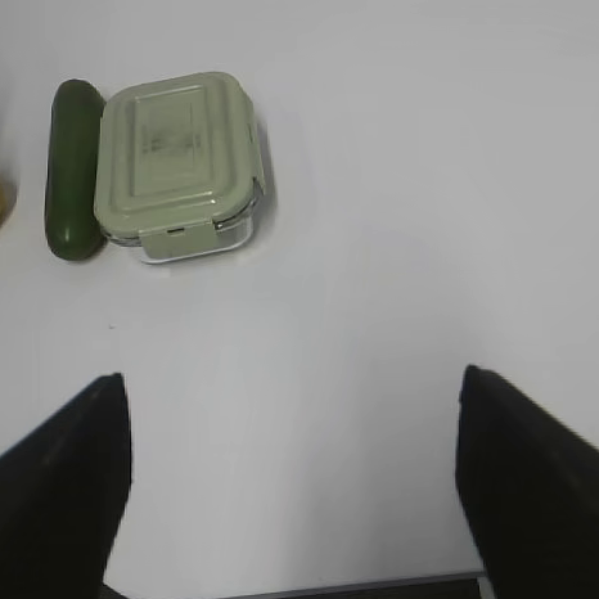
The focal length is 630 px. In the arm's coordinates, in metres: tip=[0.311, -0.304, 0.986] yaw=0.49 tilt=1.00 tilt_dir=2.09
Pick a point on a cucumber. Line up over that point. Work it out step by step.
Cucumber: at (71, 225)
Spot straight below the gripper: (309, 585)
Error right in the picture ≈ -0.148 m
Error up in the picture ≈ 0.216 m
Picture right, in the arm's axes = (cos(yaw), sin(yaw)) = (cos(0.49), sin(0.49)) = (0.882, 0.471)
Picture up, in the arm's axes = (-sin(yaw), cos(yaw)) = (-0.471, 0.882)
Move = error right × picture right + error up × picture up = -0.148 × (0.882, 0.471) + 0.216 × (-0.471, 0.882) = (-0.232, 0.121) m
Goal = tip + move = (0.311, -0.304) + (-0.232, 0.121) = (0.079, -0.183) m
Length of the move = √((-0.232)² + 0.121²) = 0.262 m
Lined up already (within 0.02 m)? 0.262 ≥ 0.02, so no
